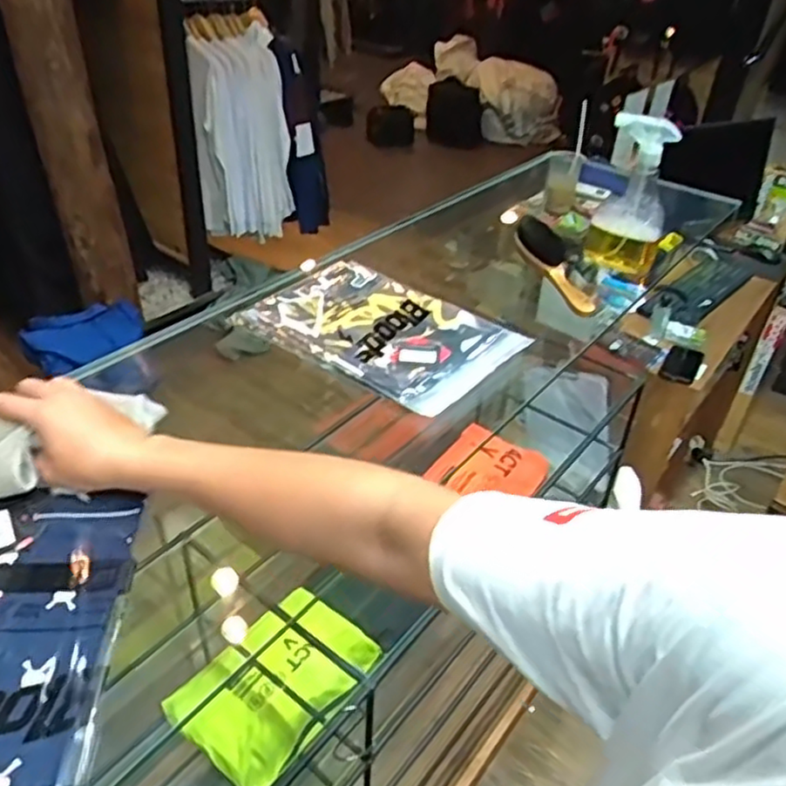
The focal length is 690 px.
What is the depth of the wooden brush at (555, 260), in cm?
98.9
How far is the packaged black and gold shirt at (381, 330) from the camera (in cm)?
84.2
